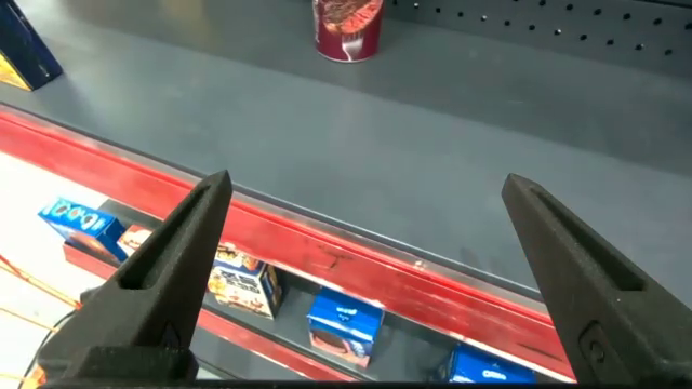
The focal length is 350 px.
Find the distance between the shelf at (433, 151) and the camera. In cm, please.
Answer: Looks like 29.8 cm.
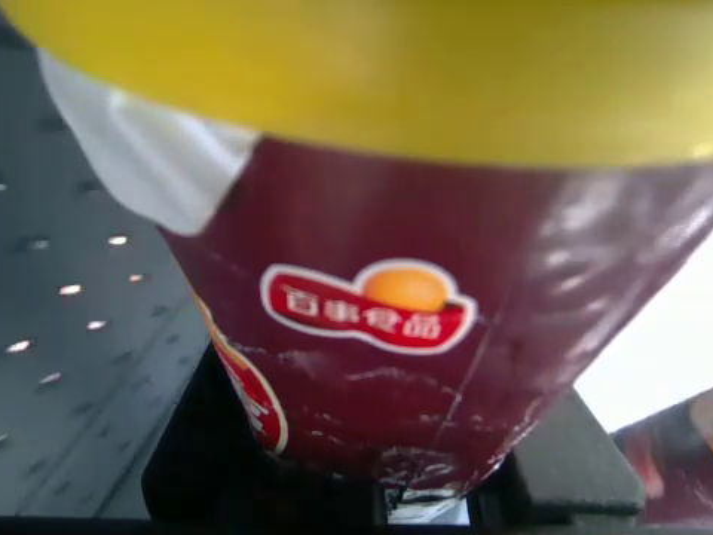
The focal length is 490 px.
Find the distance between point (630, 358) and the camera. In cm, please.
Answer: Looks like 29.8 cm.
